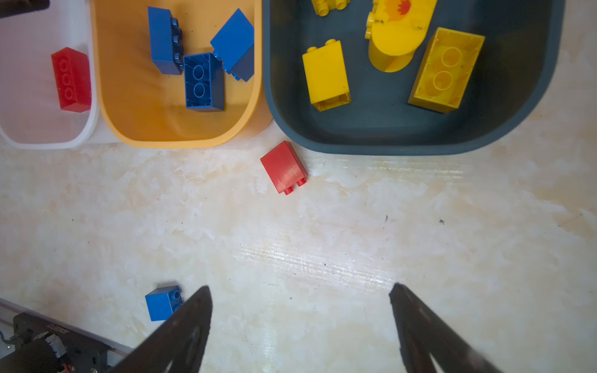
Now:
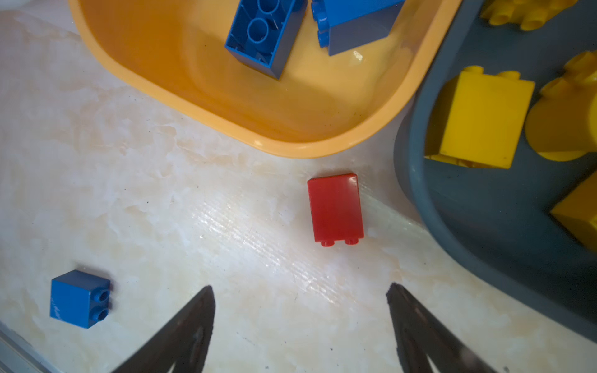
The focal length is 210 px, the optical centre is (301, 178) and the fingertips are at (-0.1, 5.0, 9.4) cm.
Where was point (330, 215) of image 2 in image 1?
[280, 172]
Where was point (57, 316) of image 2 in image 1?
[154, 319]
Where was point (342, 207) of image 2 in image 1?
[285, 163]
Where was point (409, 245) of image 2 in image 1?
[341, 168]
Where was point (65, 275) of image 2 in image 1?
[151, 292]
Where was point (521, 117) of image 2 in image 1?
[342, 61]
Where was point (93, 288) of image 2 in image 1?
[168, 291]
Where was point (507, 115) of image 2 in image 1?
[334, 64]
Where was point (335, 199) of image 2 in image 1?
[279, 161]
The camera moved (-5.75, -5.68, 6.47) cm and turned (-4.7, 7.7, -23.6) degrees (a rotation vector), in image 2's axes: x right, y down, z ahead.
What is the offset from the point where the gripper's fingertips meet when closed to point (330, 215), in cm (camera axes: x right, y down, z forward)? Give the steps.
Match in image 1: (280, 172)
Lens distortion: small
Corrected for the turn = (280, 172) rotated by (4.7, -7.7, 23.6) degrees = (259, 141)
Disparity in y = 141 - 215 = -74 px
Pixels from centre = 141 - 178 = -37 px
Depth = (focal length * move down - pixels from centre * move ahead) / disparity = (210 * (-5.68) - (-37) * 6.47) / (-74) = (-1192.8 - (-239.39)) / (-74) = -953.41 / (-74) = 12.9 cm
Right of the camera ≈ 1.8 cm
Down from the camera ≈ 2.1 cm
From the fingertips = (right, down, depth) - fingertips = (1.8, 2.1, 12.9) - (-0.1, 5.0, 9.4) = (1.9, -2.9, 3.5) cm
Would the fingertips close on that exact spot? no
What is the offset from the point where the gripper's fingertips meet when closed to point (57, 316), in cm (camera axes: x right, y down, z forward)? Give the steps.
Match in image 1: (154, 319)
Lens distortion: small
Corrected for the turn = (154, 319) rotated by (4.7, -7.7, 23.6) degrees = (68, 231)
Disparity in y = 231 - 316 = -85 px
Pixels from centre = 231 - 178 = 53 px
Depth = (focal length * move down - pixels from centre * move ahead) / disparity = (210 * (-5.68) - 53 * 6.47) / (-85) = (-1192.8 - 342.91) / (-85) = -1535.71 / (-85) = 18.1 cm
Right of the camera ≈ -21.1 cm
Down from the camera ≈ 11.2 cm
From the fingertips = (right, down, depth) - fingertips = (-21.1, 11.2, 18.1) - (-0.1, 5.0, 9.4) = (-21.0, 6.2, 8.7) cm
Would the fingertips close on that exact spot? no
